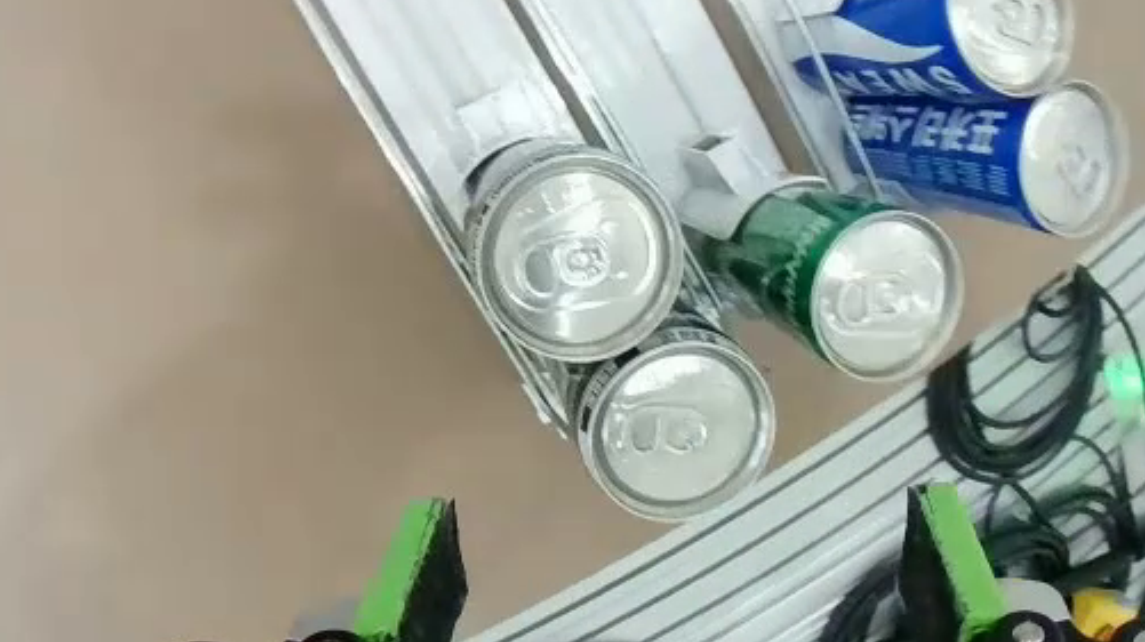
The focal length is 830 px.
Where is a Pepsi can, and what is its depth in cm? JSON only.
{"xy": [963, 19], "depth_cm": 21.7}
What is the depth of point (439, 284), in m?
0.356
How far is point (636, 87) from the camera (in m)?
0.341
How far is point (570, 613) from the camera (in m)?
0.551
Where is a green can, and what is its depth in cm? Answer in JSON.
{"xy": [858, 273], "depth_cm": 22.7}
